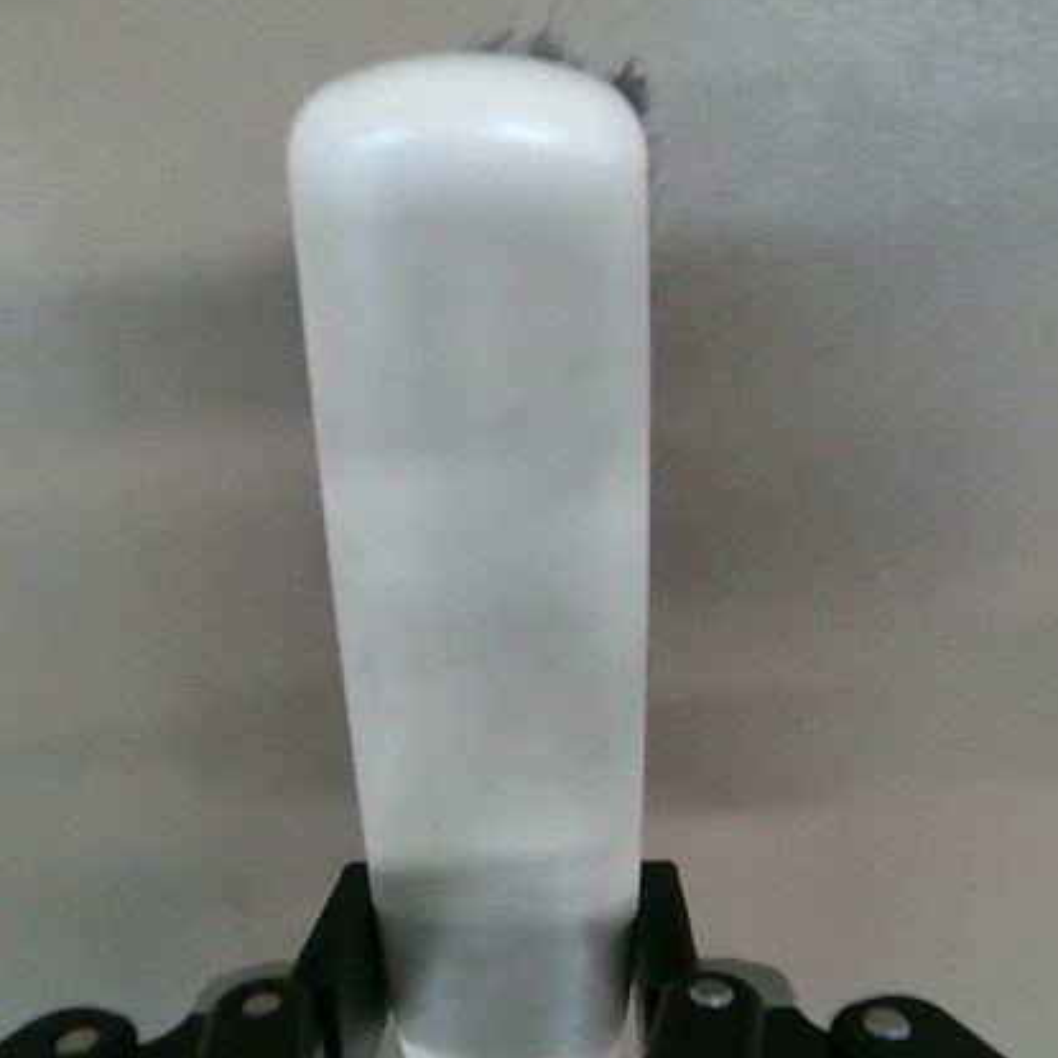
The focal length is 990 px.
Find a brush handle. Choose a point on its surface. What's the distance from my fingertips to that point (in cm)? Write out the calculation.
Where the fingertips would meet: at (509, 913), depth ≈ 16.4 cm
Brush handle: at (470, 187), depth ≈ 10.1 cm
Forward = object depth − fingertip depth = 10.1 − 16.4 = -6.3 cm
Right of the fingertips ≈ 0.0 cm
Down from the fingertips ≈ -9.7 cm
Straight-line distance = √(forward² + right² + down²) = √((-6.3)² + 0.0² + (-9.7)²) = 11.6 cm
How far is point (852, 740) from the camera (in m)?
0.21
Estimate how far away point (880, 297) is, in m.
0.17
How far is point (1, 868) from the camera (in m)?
0.24
